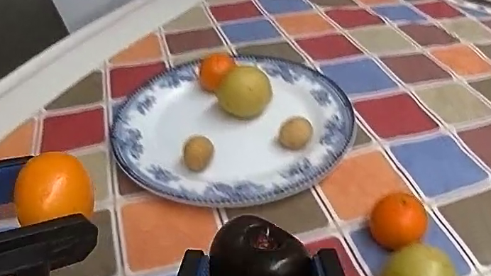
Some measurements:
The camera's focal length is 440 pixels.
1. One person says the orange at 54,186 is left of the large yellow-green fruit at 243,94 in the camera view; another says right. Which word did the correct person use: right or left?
left
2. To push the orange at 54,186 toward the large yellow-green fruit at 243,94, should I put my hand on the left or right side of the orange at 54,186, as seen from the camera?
left
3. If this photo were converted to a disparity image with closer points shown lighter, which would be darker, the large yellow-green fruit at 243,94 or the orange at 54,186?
the large yellow-green fruit
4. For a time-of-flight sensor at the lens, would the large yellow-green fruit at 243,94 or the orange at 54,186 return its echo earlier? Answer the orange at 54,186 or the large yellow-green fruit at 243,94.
the orange
